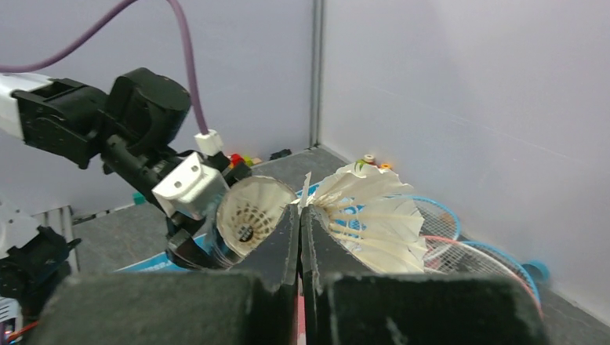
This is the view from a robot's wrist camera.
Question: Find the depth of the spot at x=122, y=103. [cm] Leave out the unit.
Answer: 33.3

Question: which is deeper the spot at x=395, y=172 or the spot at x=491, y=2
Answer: spot at x=395, y=172

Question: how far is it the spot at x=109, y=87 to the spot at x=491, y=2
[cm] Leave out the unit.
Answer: 79.0

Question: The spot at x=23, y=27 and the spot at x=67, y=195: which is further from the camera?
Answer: spot at x=67, y=195

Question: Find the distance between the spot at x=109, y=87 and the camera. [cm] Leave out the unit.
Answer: 75.1

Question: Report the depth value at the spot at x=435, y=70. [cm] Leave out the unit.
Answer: 72.1

